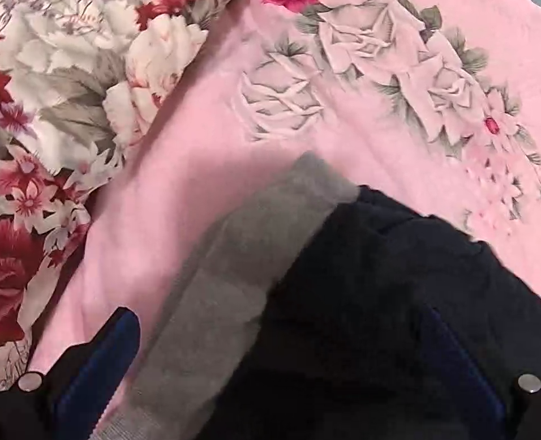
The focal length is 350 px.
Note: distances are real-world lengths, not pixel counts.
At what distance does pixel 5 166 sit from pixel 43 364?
0.10m

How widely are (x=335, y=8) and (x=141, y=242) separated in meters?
0.23

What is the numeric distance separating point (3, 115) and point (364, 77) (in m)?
0.22

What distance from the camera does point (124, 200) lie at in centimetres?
17.9

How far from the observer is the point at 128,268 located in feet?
0.55

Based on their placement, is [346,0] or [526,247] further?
[346,0]

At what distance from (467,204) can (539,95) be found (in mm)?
165

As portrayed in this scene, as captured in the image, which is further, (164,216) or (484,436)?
(164,216)

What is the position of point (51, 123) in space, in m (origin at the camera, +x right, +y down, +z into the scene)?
(-0.086, -0.037, 0.114)

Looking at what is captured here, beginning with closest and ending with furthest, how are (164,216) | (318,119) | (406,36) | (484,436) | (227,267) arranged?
(484,436)
(227,267)
(164,216)
(318,119)
(406,36)

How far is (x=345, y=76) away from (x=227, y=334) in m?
0.18

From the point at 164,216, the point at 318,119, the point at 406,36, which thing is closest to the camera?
the point at 164,216

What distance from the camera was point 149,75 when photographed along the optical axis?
0.16 meters

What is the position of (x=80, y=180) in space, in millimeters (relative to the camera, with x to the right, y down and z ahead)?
(-83, -17, 135)

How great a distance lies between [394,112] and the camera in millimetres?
217

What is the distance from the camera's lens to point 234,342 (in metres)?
0.14

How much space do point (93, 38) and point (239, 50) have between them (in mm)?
124

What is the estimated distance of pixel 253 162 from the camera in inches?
7.70

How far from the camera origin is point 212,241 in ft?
0.55

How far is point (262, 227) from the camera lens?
162 millimetres

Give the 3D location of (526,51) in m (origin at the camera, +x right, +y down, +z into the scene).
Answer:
(0.265, -0.174, 0.257)

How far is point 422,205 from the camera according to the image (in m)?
0.20

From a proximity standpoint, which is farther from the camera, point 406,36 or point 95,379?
point 406,36
